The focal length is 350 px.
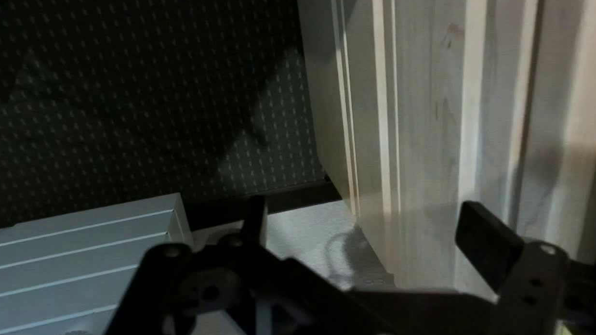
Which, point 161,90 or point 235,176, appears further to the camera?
point 235,176

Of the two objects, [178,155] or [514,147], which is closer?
[514,147]

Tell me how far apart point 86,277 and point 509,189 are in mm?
534

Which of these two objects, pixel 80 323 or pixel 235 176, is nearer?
pixel 80 323

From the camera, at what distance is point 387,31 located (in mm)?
301

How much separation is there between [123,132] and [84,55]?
0.174m

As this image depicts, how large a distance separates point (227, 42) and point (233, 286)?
2.404 feet

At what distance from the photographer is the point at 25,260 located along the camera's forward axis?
558 millimetres

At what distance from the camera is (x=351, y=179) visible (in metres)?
0.532

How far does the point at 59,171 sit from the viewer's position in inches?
32.37

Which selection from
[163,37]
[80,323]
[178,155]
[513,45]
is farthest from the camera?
[178,155]

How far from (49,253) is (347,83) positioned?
0.531 m

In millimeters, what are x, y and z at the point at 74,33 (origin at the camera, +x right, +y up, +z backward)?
(-451, 271, -721)

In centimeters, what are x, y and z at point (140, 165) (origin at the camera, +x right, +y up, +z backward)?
(-37.4, 0.4, -84.4)

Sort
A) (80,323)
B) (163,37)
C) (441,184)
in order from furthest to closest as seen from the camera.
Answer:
1. (163,37)
2. (80,323)
3. (441,184)

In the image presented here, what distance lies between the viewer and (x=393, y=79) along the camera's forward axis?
1.003 feet

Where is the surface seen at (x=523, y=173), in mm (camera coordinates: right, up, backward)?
(110, -3, -172)

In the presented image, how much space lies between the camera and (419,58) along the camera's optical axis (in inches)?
9.97

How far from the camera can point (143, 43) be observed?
2.442 feet

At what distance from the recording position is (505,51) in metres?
0.169

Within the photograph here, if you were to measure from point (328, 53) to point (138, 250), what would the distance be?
1.349 ft

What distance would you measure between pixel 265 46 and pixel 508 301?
767 millimetres

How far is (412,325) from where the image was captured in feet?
0.277
